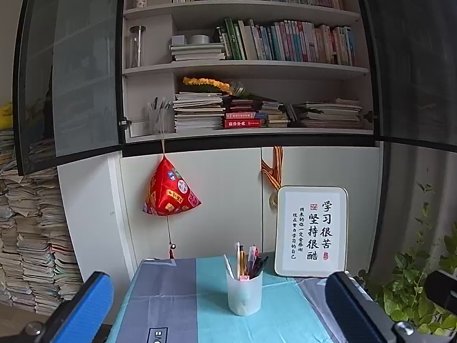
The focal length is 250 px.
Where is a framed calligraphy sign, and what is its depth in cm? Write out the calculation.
Pixel: (312, 231)
Edge pixels: (309, 277), (313, 186)
Apparent size = √((313 - 309)² + (277 - 186)²) = 91 px
Physical size ≈ 24.0 cm
Depth = focal length · physical size / apparent size = 250 · 24.0 / 91 = 65.9 cm
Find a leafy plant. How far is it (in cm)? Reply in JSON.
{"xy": [420, 297], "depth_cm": 57.0}
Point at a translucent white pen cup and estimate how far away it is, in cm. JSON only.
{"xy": [245, 293], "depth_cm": 48.9}
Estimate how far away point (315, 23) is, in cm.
90.6
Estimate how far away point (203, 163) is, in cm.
89.7
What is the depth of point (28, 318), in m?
1.042
